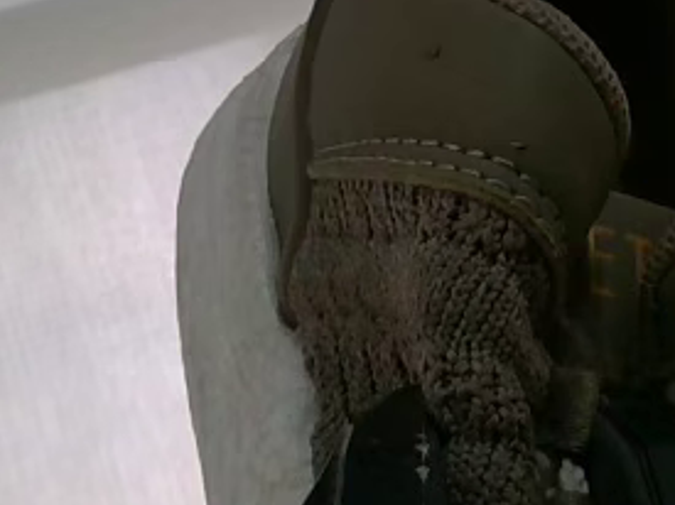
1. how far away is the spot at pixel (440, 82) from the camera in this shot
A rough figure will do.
100mm
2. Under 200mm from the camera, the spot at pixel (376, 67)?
yes
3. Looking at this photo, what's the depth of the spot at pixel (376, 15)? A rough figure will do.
106mm
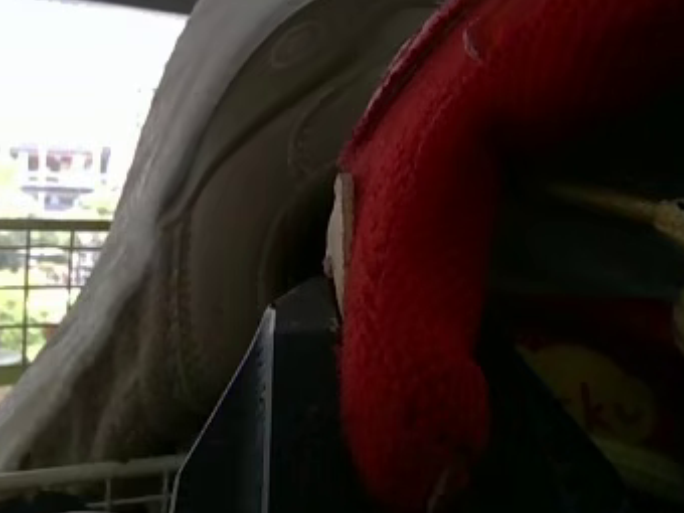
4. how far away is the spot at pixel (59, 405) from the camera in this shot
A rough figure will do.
169mm
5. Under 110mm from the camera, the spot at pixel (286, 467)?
yes
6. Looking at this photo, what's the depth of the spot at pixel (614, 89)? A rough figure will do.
62mm
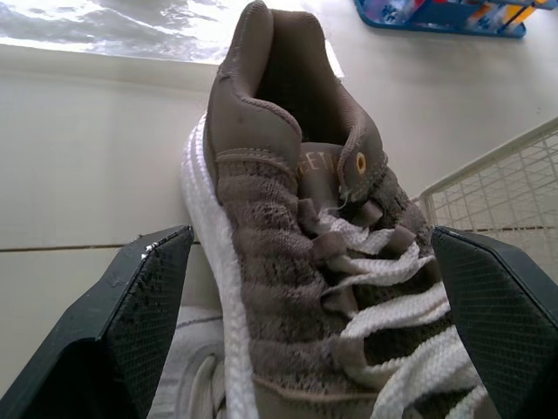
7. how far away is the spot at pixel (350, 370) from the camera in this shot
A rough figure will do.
104mm
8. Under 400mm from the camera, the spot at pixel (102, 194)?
yes
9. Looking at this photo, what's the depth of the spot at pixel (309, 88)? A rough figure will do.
160mm
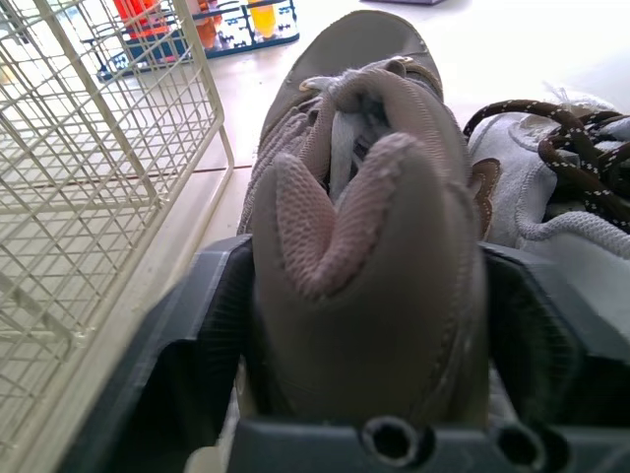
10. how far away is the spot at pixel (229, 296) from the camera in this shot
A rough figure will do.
69mm
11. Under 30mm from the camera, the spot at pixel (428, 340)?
no
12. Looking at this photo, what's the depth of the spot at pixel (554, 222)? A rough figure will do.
94mm
